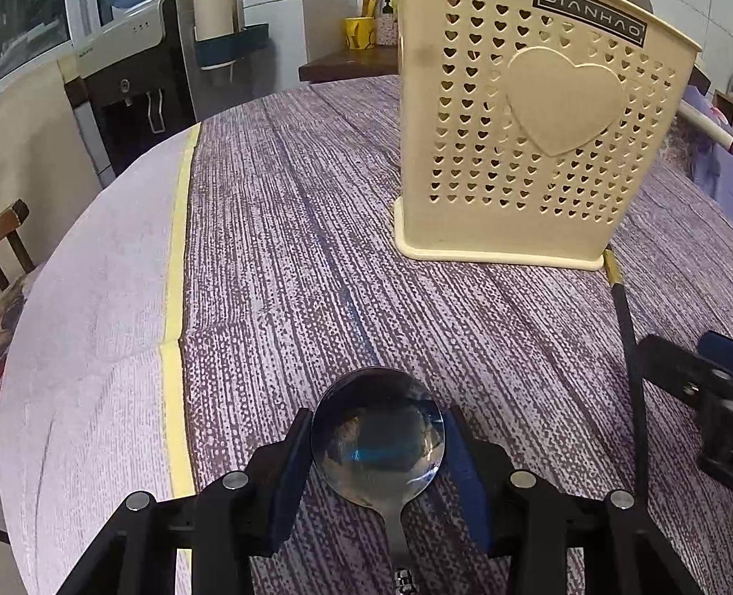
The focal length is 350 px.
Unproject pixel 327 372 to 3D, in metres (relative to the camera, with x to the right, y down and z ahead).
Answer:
(-0.016, 0.031, 0.139)

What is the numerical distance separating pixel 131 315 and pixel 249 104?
1.227 feet

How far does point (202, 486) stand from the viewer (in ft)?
0.35

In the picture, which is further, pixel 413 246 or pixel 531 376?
pixel 413 246

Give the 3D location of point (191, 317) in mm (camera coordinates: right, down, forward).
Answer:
(-90, 9, 161)

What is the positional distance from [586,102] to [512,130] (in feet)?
0.12

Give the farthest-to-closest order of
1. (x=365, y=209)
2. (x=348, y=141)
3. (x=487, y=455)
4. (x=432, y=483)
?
(x=348, y=141)
(x=365, y=209)
(x=432, y=483)
(x=487, y=455)

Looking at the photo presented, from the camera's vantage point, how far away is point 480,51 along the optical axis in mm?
99

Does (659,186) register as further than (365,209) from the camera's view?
Yes

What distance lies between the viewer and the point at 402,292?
16.8 cm

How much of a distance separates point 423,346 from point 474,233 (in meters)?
0.07

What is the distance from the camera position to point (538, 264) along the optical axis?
178 mm

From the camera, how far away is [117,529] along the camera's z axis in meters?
0.05

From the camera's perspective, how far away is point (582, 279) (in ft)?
0.57

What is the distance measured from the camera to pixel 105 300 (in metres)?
0.17

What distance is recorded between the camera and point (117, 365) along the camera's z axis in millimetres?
142

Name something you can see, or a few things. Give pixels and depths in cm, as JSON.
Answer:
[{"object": "cream utensil holder", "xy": [535, 114], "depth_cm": 11.5}, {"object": "yellow-edged lighter strip", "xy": [177, 285], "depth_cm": 17.7}, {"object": "metal spoon", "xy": [378, 438], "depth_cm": 10.2}]

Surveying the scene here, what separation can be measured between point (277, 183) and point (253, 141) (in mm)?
102
